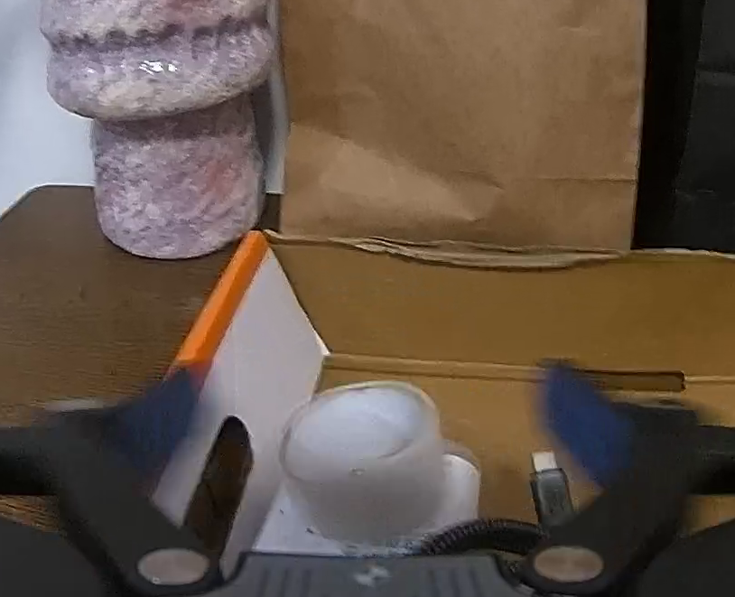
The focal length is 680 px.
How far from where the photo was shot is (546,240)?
36.9 centimetres

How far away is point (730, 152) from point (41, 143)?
49.0cm

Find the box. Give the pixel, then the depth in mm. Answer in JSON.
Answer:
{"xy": [603, 297], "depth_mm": 273}

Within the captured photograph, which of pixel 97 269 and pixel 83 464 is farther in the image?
pixel 97 269

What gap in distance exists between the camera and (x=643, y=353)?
289 mm

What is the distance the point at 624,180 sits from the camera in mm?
354

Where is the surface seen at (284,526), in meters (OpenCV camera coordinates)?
(-0.024, 0.068, 0.191)

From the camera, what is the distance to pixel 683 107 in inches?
11.79

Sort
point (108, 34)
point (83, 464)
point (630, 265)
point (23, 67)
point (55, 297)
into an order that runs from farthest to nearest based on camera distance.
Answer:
point (23, 67) > point (55, 297) > point (108, 34) > point (630, 265) > point (83, 464)

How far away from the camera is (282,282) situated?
28.0 centimetres

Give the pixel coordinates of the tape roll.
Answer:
[364,455]

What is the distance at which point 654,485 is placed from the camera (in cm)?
7.7

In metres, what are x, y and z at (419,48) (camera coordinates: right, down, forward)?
(0.028, -0.133, 0.341)

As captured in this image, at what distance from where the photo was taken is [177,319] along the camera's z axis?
1.137 feet

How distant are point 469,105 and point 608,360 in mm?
154

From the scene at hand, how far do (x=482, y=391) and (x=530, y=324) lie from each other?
0.121 ft

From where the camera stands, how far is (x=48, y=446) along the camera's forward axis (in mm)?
84

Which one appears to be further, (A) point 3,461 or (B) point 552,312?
(B) point 552,312

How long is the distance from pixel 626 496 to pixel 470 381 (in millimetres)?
228
